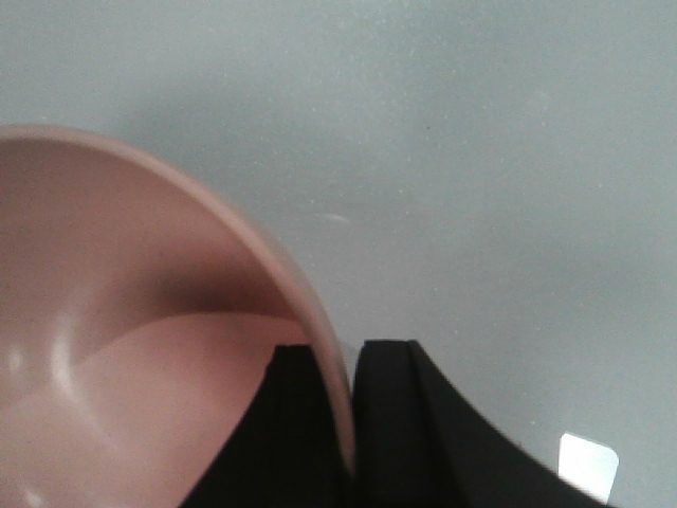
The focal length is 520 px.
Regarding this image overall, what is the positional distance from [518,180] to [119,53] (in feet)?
0.552

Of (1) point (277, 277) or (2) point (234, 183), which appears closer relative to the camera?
(1) point (277, 277)

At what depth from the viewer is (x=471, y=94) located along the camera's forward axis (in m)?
0.181

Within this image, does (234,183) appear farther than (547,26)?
Yes

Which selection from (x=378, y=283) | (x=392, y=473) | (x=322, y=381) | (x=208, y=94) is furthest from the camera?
(x=208, y=94)

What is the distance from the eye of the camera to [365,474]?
7.6cm

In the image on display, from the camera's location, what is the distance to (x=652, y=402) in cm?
16.2

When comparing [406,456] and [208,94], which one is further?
[208,94]

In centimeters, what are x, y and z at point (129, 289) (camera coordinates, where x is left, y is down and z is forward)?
(5.9, 1.4, 15.0)

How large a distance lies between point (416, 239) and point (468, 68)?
6.2cm

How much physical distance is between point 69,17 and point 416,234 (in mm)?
177

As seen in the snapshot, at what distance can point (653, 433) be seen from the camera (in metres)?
0.161

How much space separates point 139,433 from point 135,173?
0.082 metres

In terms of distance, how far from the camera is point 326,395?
9.1cm

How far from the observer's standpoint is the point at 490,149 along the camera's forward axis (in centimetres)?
17.8

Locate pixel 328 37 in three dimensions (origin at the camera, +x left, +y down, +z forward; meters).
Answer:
(0.003, -0.076, 0.196)

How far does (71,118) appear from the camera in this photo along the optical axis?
8.79 inches

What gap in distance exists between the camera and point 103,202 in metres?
0.130

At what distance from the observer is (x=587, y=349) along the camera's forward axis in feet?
0.548

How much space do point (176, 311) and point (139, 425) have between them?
0.038 meters

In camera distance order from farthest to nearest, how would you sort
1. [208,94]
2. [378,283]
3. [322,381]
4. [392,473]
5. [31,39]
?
1. [31,39]
2. [208,94]
3. [378,283]
4. [322,381]
5. [392,473]

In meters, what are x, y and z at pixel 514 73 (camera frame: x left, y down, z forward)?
(-0.061, -0.057, 0.178)

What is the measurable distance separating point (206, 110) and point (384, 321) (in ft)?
0.353
